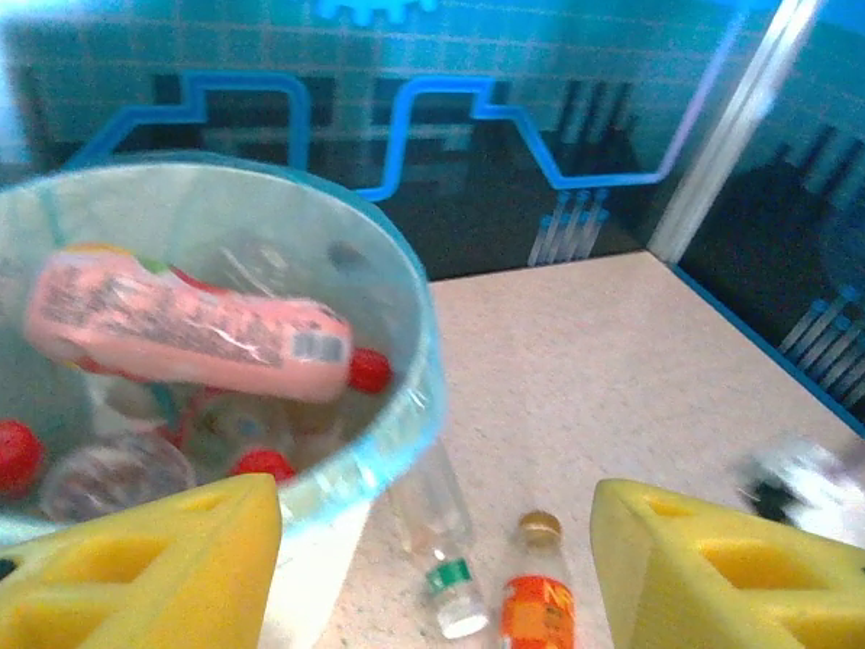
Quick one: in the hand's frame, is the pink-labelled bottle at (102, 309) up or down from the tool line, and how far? Down by 61 mm.
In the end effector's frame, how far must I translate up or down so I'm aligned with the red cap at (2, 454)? Down by 108 mm.
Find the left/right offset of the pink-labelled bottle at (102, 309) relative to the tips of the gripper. Left by 170 mm.
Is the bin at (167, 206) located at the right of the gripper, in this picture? No.
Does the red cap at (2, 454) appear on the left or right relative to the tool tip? Left.
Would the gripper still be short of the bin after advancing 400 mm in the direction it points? No.
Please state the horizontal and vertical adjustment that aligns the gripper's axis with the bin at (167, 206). Left by 183 mm, then down by 44 mm.
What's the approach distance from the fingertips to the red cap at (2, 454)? Around 126 mm.
